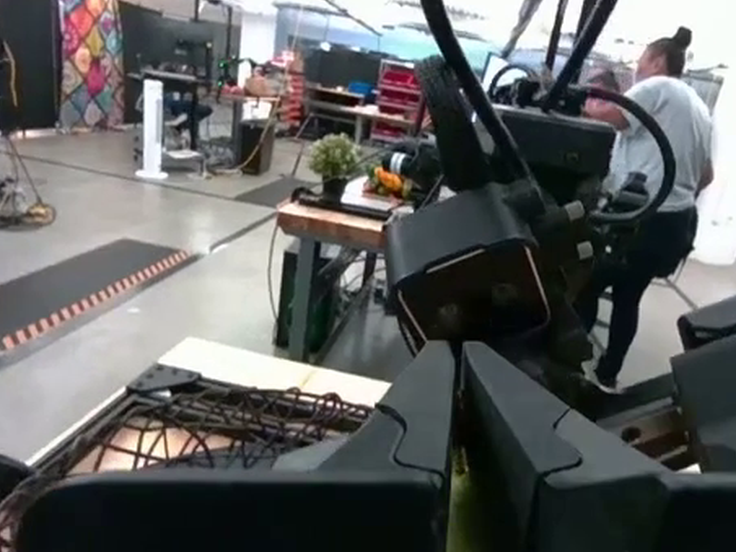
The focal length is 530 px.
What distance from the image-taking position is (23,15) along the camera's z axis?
431.7 centimetres

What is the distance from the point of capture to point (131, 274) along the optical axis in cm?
307.3

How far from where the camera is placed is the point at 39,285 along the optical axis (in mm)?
2804

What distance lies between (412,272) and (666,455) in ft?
0.375

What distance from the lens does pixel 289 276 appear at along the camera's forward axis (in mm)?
2243

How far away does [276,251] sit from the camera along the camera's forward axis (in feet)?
12.239

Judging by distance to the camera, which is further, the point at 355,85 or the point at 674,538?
the point at 355,85

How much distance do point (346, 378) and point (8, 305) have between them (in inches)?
97.51

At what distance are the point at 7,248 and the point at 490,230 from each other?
12.070 ft

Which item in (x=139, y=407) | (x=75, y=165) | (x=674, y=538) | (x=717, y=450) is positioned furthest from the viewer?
(x=75, y=165)

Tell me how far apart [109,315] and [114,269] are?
1.895ft

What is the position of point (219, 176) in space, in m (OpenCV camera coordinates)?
(-1.491, -1.005, 5.480)

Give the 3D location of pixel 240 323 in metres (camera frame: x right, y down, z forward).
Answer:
(-0.635, 0.237, 2.717)

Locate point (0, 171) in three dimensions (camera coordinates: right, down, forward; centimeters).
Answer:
(-267.6, -76.4, 408.7)

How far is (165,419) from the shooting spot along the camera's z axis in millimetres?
586

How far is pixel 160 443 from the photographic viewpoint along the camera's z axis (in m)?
0.552

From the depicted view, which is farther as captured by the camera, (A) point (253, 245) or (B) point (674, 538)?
(A) point (253, 245)

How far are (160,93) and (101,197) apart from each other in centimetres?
136.3

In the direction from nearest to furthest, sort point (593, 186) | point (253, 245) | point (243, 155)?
1. point (593, 186)
2. point (253, 245)
3. point (243, 155)

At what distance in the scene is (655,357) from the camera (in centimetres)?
291.7

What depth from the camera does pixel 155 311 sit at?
106.27 inches

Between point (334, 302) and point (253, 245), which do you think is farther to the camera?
point (253, 245)

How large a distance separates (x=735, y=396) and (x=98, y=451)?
0.544m
